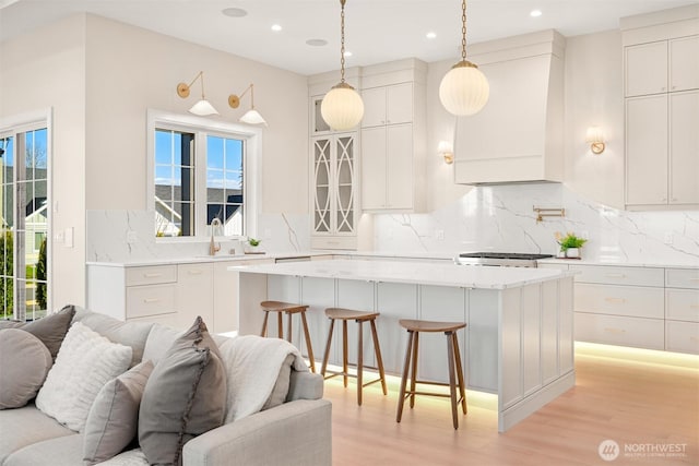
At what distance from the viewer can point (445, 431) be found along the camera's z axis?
3527 millimetres

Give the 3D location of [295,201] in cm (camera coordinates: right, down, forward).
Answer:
(-66, -39, 752)

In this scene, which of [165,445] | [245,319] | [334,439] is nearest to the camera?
[165,445]

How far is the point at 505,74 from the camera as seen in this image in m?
6.12

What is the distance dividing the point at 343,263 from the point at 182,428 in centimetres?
313

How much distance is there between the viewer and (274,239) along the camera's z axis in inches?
284

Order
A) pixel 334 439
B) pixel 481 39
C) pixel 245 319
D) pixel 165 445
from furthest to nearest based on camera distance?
pixel 481 39
pixel 245 319
pixel 334 439
pixel 165 445

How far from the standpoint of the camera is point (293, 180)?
24.6 feet

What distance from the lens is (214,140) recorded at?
670 cm

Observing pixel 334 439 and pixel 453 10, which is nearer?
pixel 334 439

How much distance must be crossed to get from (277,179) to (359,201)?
1.00 meters

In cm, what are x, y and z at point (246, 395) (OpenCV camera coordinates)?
(-36, 57, 218)

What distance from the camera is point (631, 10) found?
5.39 m

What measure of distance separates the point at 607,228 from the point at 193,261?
3.94 metres

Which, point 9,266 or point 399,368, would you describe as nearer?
point 399,368

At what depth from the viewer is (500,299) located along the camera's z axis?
3479 mm

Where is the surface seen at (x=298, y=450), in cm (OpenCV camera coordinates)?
(-18, 76, 214)

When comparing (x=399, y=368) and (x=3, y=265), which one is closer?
(x=399, y=368)

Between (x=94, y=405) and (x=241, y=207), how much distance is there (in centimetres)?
499

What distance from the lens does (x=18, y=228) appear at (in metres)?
6.18

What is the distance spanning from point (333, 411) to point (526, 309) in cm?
136

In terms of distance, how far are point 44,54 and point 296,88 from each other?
9.22 ft

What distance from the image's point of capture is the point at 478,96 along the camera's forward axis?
3.76 meters
